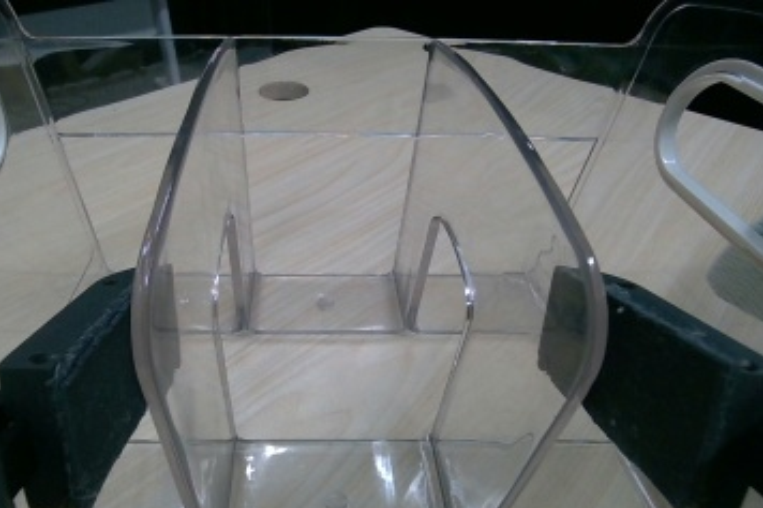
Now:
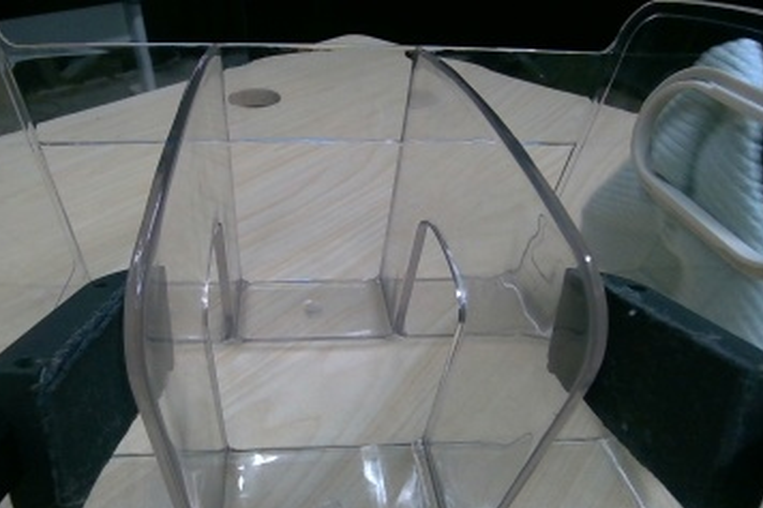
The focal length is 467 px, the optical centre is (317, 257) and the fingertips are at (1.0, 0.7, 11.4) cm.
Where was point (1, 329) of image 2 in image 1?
[26, 314]
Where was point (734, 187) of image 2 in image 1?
out of view
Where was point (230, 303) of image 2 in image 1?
[242, 295]
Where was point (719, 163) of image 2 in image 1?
out of view
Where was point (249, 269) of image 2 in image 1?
[264, 261]
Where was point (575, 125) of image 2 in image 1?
[598, 120]
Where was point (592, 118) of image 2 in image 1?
[615, 113]
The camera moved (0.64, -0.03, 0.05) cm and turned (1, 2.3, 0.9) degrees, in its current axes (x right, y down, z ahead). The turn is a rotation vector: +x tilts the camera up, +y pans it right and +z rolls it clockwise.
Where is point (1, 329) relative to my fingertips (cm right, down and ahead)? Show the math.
Same point in image 1: (26, 314)
Lens distortion: small, but there's too little parallax to triangulate reliably
Depth ≈ 22.3 cm
Right of the camera ≈ -15.3 cm
Down from the camera ≈ 3.4 cm
Offset = (right, down, depth) - fingertips = (-15.3, 3.4, 22.3) - (1.0, 0.7, 11.4) = (-16.3, 2.7, 10.9) cm
Between the fingers? no
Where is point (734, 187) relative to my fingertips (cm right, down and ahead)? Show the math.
Same point in image 1: out of view, so can't triangulate
Depth ≈ 12.3 cm
Right of the camera = (x - centre x) × depth / focal length = (734 - 317) × 12.3 / 467 = 11.0 cm
Down from the camera = (y - centre y) × depth / focal length = (187 - 257) × 12.3 / 467 = -1.8 cm
Offset = (right, down, depth) - fingertips = (11.0, -1.8, 12.3) - (1.0, 0.7, 11.4) = (10.0, -2.5, 0.9) cm
Between the fingers? no
